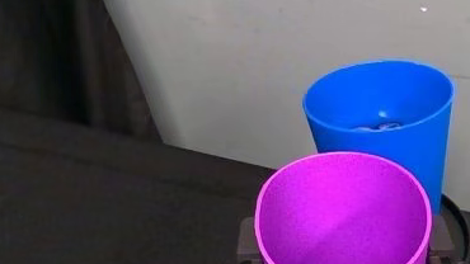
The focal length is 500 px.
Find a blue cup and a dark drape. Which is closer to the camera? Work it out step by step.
Blue cup: at (381, 108), depth ≈ 24.4 cm
Dark drape: at (6, 26), depth ≈ 74.0 cm
Compare the depths: 24.4 < 74.0
Answer: blue cup
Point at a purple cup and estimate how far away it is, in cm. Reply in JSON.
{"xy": [342, 220], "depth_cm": 15.3}
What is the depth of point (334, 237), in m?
0.156
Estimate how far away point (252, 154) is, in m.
0.933
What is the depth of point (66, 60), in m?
0.843
